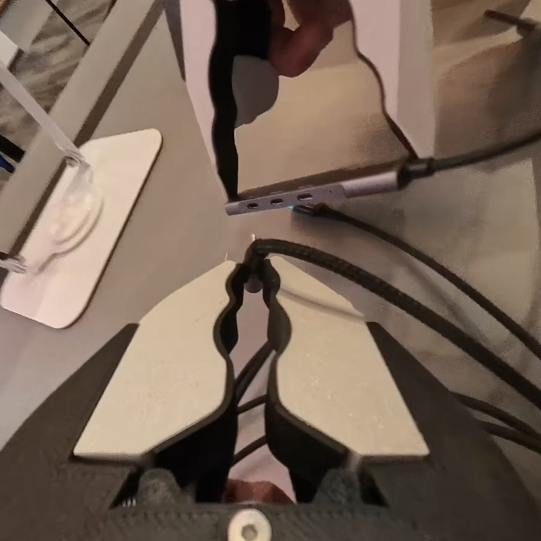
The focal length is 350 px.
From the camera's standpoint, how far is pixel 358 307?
0.634 ft

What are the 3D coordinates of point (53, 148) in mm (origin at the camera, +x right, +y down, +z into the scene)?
(-315, -175, 502)

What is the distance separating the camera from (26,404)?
285 millimetres

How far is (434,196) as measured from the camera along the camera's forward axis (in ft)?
0.66

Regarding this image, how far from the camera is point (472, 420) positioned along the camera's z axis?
0.227ft

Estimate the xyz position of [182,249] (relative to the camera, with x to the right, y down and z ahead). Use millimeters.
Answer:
(-71, -16, 280)

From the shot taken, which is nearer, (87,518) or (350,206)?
(87,518)

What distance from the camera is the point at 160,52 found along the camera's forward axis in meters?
0.46

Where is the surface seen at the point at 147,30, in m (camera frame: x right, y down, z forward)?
(-0.176, -0.341, 0.513)

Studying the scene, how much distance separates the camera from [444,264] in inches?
7.21

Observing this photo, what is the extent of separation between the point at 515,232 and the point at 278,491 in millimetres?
174

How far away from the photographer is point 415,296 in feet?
0.60

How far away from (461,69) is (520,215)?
111 mm

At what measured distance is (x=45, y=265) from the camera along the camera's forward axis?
1.192 ft

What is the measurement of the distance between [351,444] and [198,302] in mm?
56

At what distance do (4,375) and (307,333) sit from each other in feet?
1.19

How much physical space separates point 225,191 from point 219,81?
0.178 feet

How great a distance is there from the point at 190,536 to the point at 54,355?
31.3cm

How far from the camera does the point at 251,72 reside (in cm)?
19.6
